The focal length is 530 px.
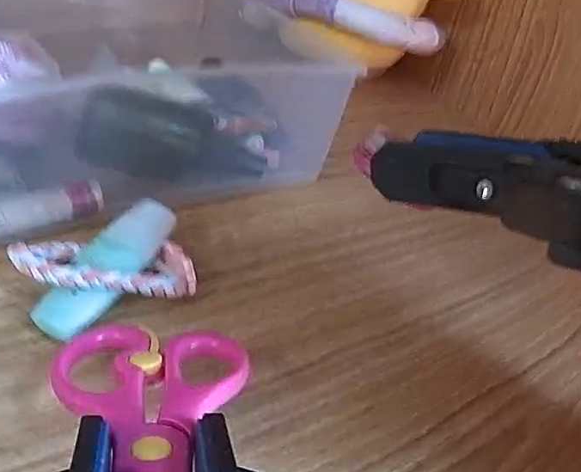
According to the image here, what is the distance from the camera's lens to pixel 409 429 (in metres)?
0.190

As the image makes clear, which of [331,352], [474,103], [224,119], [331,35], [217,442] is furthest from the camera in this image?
[474,103]

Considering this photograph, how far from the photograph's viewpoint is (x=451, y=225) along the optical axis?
1.018 ft

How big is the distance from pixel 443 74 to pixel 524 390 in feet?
1.090

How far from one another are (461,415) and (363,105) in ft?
0.893

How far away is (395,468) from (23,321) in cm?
14.9

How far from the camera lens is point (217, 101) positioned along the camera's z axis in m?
0.219

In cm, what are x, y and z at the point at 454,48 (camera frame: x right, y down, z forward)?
(15.8, -17.2, 45.4)

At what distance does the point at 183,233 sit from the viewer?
0.239 m

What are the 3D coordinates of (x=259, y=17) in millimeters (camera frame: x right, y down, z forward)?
(-13, -136, 310)

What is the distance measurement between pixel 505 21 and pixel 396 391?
0.350 metres

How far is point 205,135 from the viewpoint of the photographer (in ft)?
0.755

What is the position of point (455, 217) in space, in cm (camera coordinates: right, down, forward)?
(10.4, -1.3, 31.8)

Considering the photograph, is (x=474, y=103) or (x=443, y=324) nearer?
(x=443, y=324)

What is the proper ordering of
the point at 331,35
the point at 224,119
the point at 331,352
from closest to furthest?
the point at 331,352
the point at 224,119
the point at 331,35

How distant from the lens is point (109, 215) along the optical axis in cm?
22.9

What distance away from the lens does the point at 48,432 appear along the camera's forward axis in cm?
14.7

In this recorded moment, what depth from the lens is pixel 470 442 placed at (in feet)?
0.634

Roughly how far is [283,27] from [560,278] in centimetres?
22.7

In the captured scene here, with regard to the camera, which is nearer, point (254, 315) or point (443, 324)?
point (254, 315)

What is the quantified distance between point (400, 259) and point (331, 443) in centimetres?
11.8

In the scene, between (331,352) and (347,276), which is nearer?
(331,352)

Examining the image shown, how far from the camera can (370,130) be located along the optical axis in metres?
0.379
